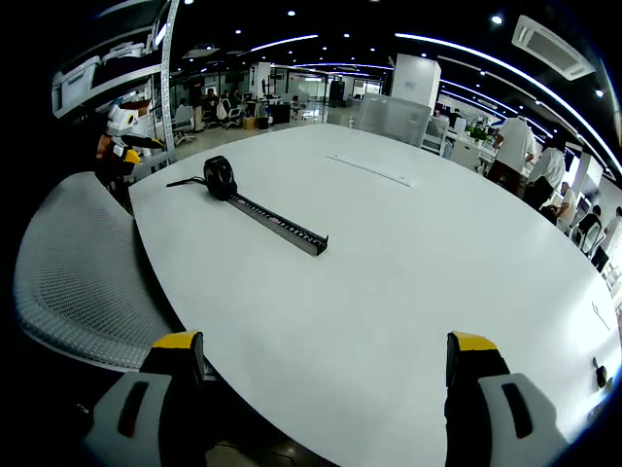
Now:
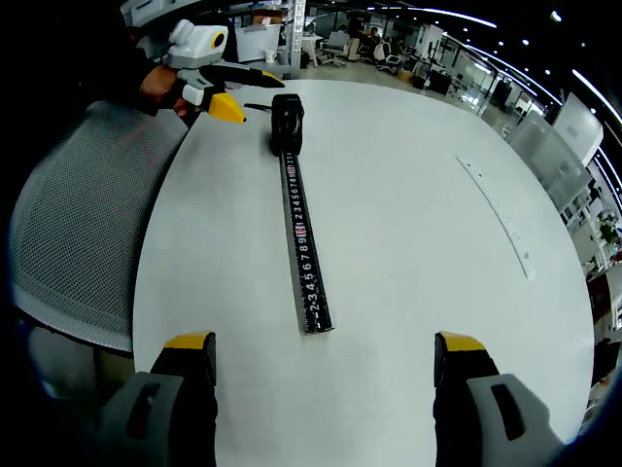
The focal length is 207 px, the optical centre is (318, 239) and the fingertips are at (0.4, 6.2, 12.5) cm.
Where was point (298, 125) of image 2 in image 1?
[231, 174]
